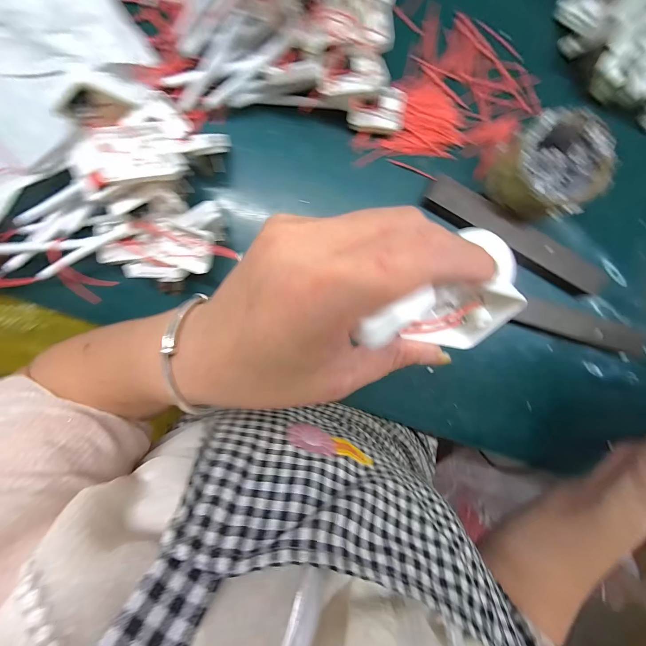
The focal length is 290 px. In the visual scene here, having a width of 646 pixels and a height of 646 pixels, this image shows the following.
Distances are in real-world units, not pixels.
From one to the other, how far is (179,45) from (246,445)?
370 millimetres

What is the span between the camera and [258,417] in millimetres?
232

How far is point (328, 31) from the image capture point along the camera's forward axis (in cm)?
25.1

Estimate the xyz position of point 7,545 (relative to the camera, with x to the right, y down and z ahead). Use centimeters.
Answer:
(-11.9, 8.4, 11.0)

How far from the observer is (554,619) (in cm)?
29.4

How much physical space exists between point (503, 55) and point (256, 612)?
48.4 cm

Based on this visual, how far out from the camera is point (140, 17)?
27.9cm

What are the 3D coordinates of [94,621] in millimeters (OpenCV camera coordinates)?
(-79, 104, 102)

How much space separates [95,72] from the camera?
0.874 feet

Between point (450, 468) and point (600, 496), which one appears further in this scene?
point (450, 468)

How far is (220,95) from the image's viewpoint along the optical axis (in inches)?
10.99

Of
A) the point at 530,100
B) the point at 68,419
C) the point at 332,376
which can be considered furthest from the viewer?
the point at 530,100

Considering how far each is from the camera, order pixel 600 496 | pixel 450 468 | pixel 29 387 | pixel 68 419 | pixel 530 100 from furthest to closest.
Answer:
1. pixel 450 468
2. pixel 530 100
3. pixel 600 496
4. pixel 29 387
5. pixel 68 419

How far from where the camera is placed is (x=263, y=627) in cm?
11.3

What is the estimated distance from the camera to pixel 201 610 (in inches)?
4.66

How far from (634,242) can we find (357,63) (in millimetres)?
356

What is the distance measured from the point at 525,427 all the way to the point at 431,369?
13.2cm

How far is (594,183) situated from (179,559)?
411 mm

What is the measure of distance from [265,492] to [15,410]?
0.151 meters

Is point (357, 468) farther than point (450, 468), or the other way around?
point (450, 468)

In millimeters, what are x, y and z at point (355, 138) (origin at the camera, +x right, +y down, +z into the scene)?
(33, -188, 299)

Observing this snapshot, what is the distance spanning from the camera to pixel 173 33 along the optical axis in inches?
10.91

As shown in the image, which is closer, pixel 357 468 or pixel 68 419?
pixel 68 419
